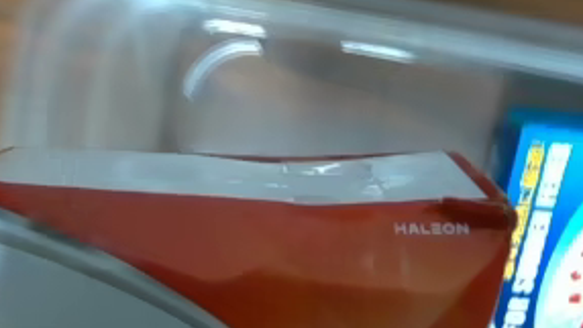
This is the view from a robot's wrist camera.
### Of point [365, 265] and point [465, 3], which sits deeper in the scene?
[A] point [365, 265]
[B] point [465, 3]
B

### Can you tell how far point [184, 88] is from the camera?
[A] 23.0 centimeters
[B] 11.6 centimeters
A

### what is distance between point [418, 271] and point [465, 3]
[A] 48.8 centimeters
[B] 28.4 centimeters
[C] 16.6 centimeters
C

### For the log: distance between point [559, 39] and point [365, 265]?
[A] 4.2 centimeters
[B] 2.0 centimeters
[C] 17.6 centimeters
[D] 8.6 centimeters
C

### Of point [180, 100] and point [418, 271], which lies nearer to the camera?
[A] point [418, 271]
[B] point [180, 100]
A

